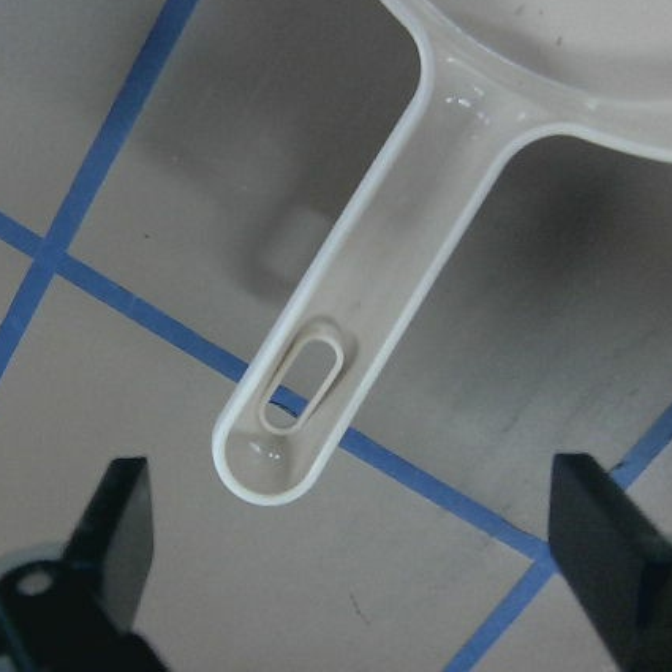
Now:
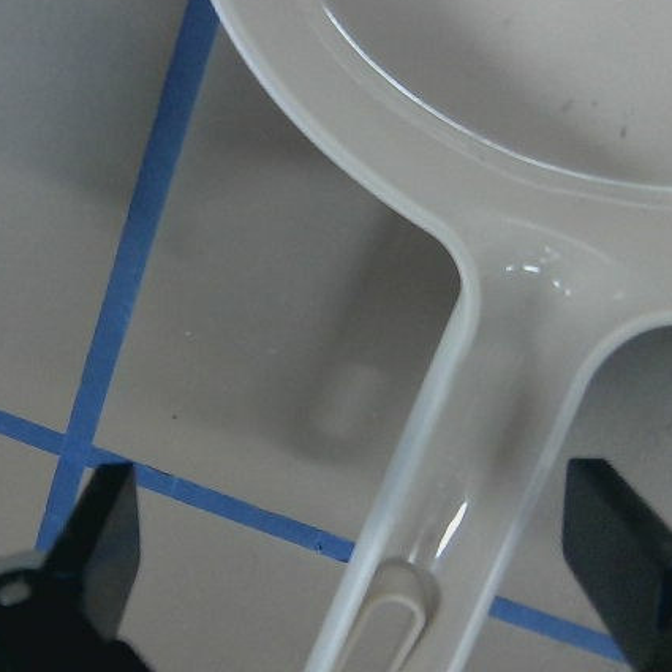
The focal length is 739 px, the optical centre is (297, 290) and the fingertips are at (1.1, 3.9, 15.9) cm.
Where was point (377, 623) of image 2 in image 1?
[305, 360]
